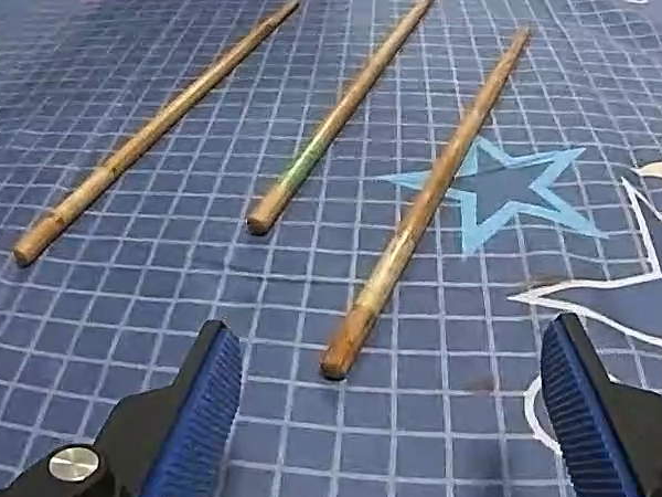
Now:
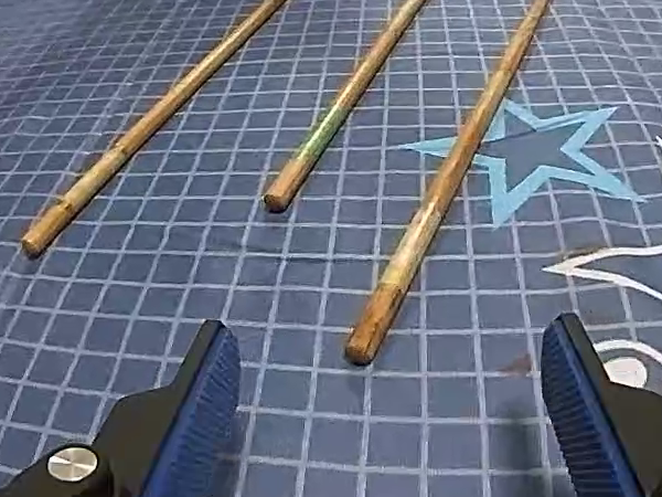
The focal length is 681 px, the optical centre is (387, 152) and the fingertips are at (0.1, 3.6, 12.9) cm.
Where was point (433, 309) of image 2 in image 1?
[403, 330]
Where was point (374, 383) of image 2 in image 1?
[347, 397]
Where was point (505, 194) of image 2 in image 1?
[475, 227]
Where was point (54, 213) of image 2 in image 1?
[45, 225]
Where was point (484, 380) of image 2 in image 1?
[450, 397]
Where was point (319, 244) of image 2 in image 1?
[298, 266]
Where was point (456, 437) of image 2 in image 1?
[422, 449]
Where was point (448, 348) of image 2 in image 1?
[417, 367]
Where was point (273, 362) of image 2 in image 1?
[252, 374]
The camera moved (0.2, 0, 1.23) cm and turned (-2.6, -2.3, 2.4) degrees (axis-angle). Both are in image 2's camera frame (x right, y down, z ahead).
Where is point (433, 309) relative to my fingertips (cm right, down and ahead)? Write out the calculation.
Match in image 1: (403, 330)
Lens distortion: too large to triangulate
Depth by eye ≈ 16.8 cm
Right of the camera = (x - centre x) × depth / focal length = (433 - 387) × 16.8 / 681 = 1.1 cm
Down from the camera = (y - centre y) × depth / focal length = (309 - 152) × 16.8 / 681 = 3.9 cm
Offset = (right, down, depth) - fingertips = (1.1, 3.9, 16.8) - (0.1, 3.6, 12.9) = (1.0, 0.3, 3.9) cm
Between the fingers? no
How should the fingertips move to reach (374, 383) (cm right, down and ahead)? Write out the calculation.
Match in image 1: (347, 397)
Lens distortion: too large to triangulate
Depth by eye ≈ 15.0 cm
Right of the camera ≈ -0.3 cm
Down from the camera ≈ 5.3 cm
Offset = (right, down, depth) - fingertips = (-0.3, 5.3, 15.0) - (0.1, 3.6, 12.9) = (-0.4, 1.7, 2.1) cm
Between the fingers? no
